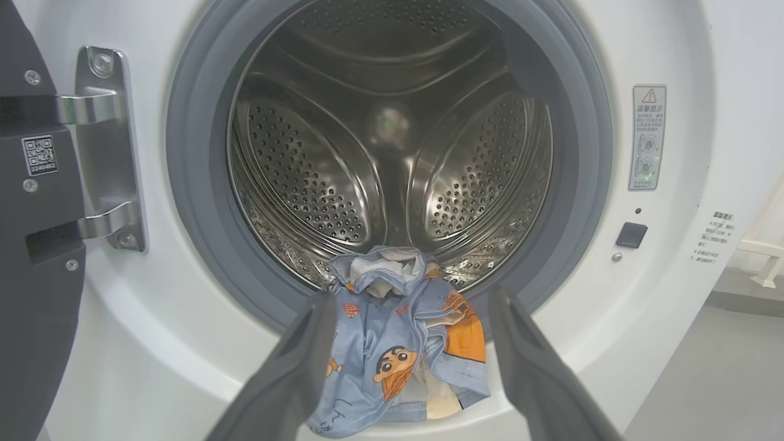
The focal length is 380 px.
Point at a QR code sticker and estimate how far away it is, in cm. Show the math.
Pixel: (38, 147)
Edges: (36, 137), (43, 174)
Size in the image = sqrt((43 - 36)^2 + (174 - 137)^2) = 38 px
Physical size: about 1.9 cm
Depth = focal length * physical size / size in the image = 380 * 1.9 / 38 = 19.0 cm
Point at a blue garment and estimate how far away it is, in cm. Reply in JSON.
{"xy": [382, 339], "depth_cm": 33.1}
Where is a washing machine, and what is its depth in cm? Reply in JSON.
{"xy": [219, 119], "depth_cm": 25.7}
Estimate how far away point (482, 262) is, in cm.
37.7
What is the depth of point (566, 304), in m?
0.34
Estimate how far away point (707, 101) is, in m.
0.26
